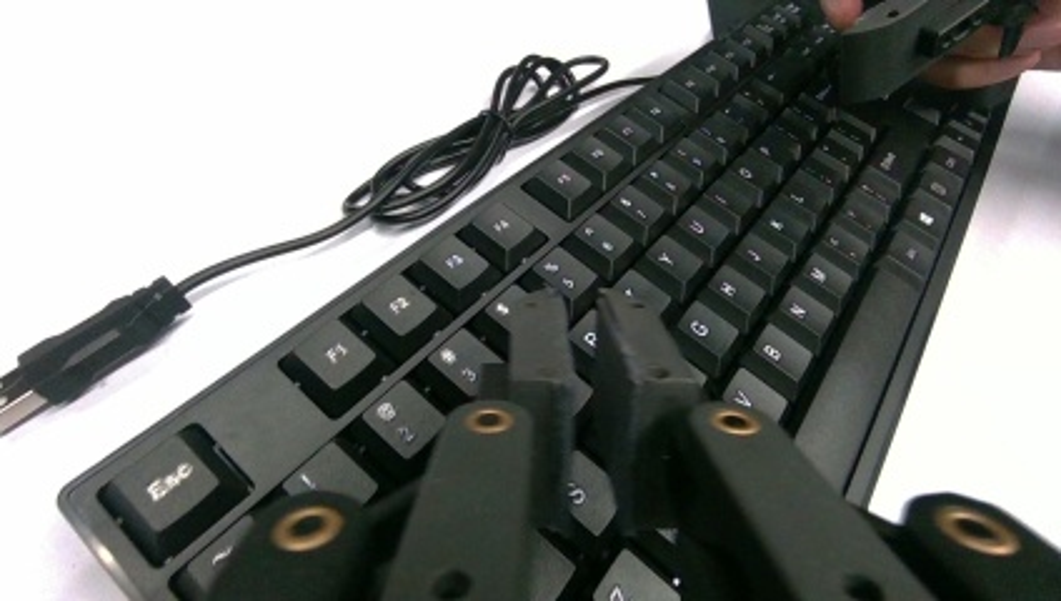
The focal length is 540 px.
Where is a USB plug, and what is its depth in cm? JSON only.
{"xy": [78, 356], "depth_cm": 12.2}
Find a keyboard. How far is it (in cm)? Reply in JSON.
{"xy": [749, 204], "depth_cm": 17.7}
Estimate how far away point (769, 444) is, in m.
0.064
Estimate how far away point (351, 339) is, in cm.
12.2
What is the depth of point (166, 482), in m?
0.099
